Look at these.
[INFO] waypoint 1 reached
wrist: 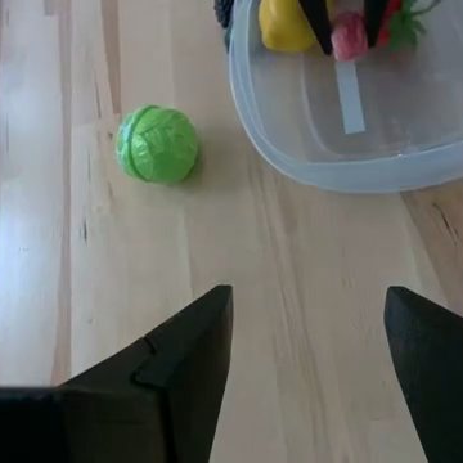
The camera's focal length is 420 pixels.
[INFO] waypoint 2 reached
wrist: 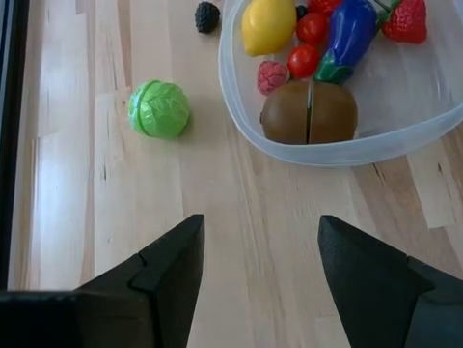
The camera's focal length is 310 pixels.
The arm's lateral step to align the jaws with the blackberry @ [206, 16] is 0.042 m to the left.
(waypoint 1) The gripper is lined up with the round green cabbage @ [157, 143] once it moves 0.084 m to the left and 0.022 m up.
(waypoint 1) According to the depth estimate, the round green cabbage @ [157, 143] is 0.250 m from the camera.
